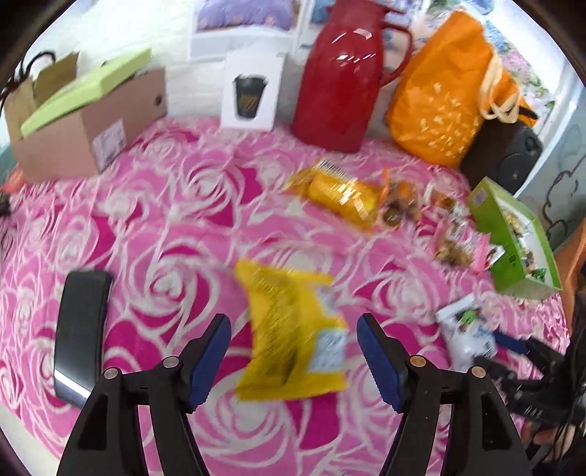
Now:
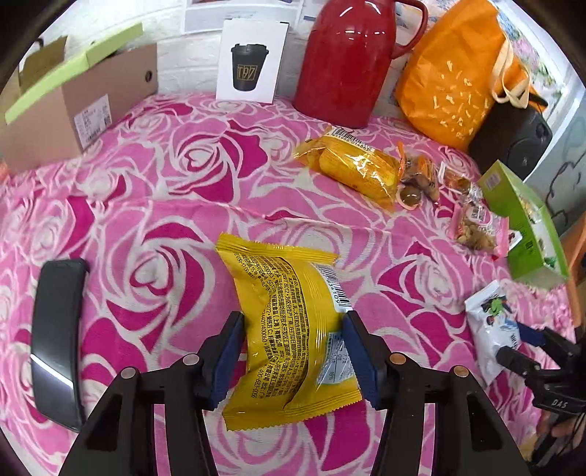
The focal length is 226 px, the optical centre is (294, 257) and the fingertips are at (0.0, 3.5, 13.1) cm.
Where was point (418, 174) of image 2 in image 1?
[399, 198]
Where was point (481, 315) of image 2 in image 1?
[453, 325]
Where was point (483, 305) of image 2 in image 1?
[456, 315]
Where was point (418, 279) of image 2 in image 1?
[392, 292]
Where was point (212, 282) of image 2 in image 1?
[217, 293]
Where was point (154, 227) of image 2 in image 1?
[169, 246]
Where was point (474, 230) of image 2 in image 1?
[452, 247]
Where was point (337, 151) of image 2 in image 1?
[324, 181]
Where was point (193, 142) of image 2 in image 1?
[200, 172]
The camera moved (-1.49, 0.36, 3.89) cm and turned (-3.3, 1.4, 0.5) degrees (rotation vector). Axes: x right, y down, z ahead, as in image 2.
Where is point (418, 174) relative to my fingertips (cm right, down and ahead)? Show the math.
In image 1: (399, 198)
Lens distortion: too large to triangulate
Depth ≈ 21.9 cm
Right of the camera ≈ 14.3 cm
Down from the camera ≈ -9.5 cm
Offset = (right, down, depth) - fingertips = (14.3, -9.5, 21.9) - (0.0, 3.5, 13.1) = (14.3, -13.0, 8.8) cm
Between the fingers? no
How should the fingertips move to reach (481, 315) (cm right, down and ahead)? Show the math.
In image 1: (453, 325)
Lens distortion: too large to triangulate
Depth ≈ 15.3 cm
Right of the camera ≈ 17.6 cm
Down from the camera ≈ 5.5 cm
Offset = (right, down, depth) - fingertips = (17.6, 5.5, 15.3) - (0.0, 3.5, 13.1) = (17.6, 2.0, 2.2) cm
Between the fingers? no
